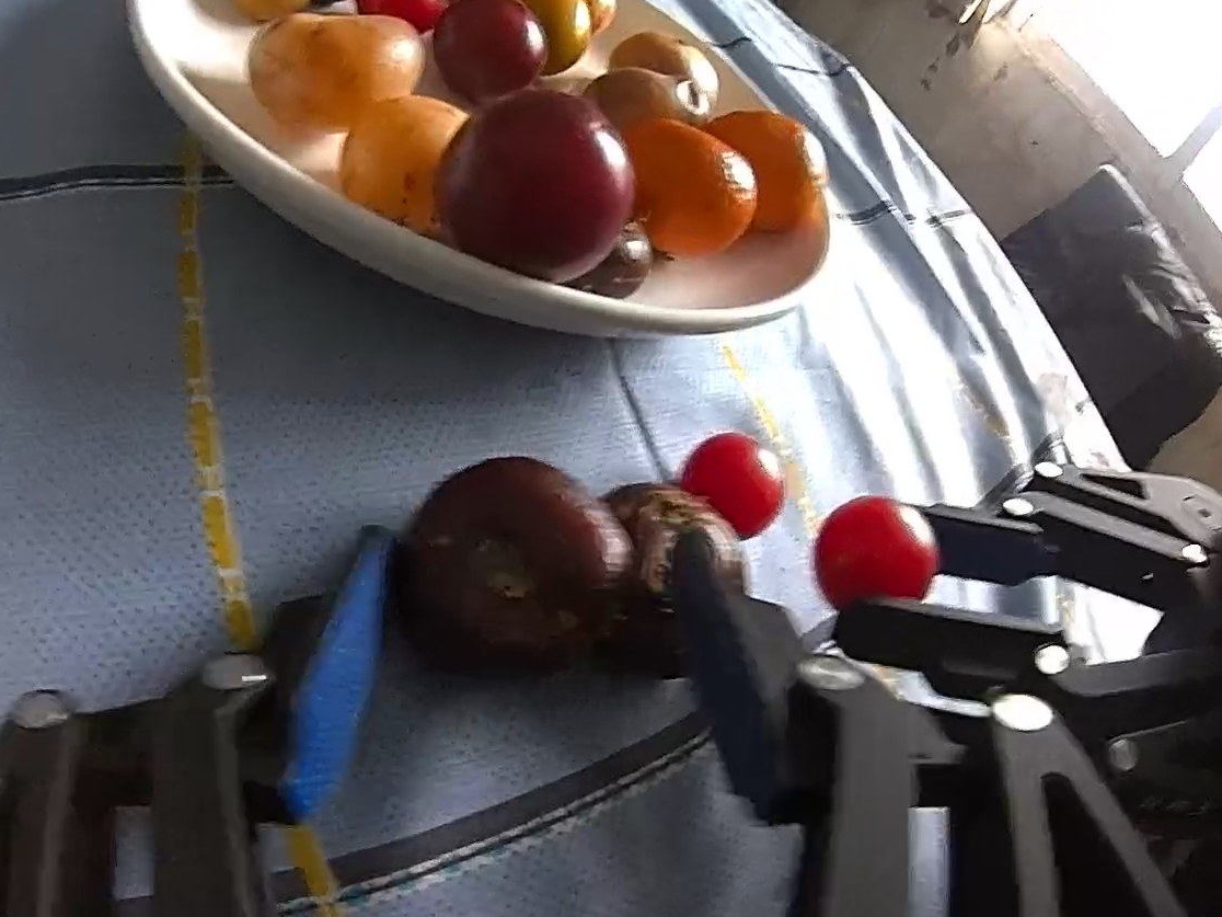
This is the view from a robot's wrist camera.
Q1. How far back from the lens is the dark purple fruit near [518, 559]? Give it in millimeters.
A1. 110 mm

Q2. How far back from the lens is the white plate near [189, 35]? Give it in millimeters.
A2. 159 mm

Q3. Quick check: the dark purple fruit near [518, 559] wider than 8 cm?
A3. No

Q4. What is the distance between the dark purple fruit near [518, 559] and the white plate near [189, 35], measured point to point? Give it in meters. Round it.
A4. 0.17 m

